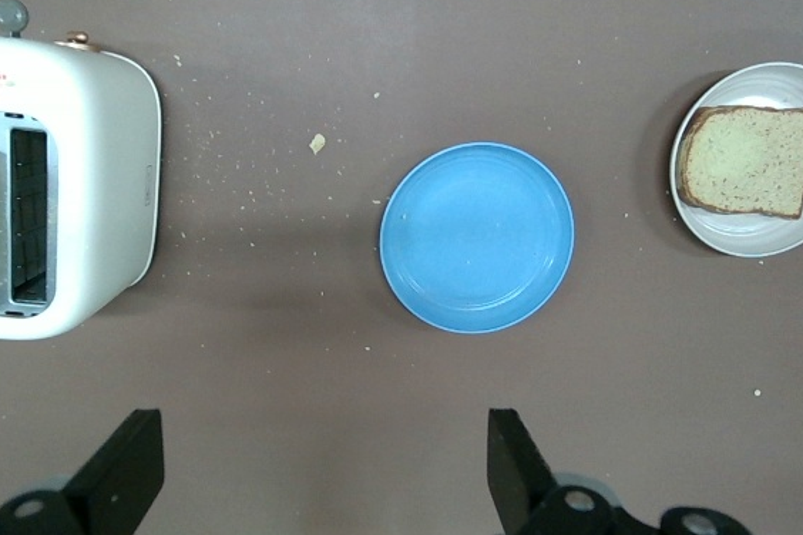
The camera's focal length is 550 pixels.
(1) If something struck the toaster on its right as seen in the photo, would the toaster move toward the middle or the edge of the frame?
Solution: the edge
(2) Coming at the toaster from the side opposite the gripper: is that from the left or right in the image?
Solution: left
